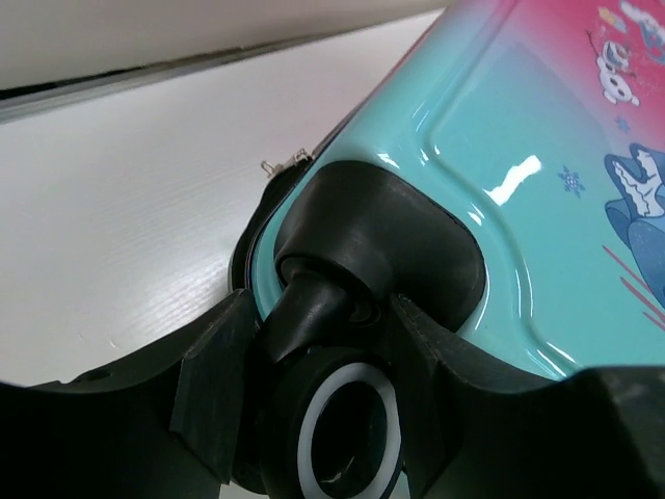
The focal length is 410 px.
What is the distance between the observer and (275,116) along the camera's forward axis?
42.4cm

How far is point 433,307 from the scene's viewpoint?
0.150 metres

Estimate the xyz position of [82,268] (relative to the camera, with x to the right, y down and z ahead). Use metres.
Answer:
(-0.179, 0.010, 0.297)

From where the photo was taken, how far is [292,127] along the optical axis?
42.8 cm

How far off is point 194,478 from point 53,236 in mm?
275

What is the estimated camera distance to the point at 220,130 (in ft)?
1.286

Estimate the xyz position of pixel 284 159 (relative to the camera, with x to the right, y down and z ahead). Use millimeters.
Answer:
(-45, -94, 408)

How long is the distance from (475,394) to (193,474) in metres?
0.066

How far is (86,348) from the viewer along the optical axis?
27.8 centimetres

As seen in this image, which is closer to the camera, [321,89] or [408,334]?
[408,334]

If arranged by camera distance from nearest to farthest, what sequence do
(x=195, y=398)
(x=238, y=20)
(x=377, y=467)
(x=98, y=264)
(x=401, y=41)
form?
1. (x=195, y=398)
2. (x=377, y=467)
3. (x=98, y=264)
4. (x=238, y=20)
5. (x=401, y=41)

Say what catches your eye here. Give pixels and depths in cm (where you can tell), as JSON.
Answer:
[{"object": "black caster wheel", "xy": [344, 425], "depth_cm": 12.7}, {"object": "teal shell", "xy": [499, 134]}]

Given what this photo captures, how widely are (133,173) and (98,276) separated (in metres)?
0.094

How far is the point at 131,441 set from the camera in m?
0.064

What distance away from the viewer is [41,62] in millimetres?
319

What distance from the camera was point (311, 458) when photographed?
0.383 feet

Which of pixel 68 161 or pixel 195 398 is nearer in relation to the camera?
pixel 195 398

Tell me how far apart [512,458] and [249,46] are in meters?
0.487
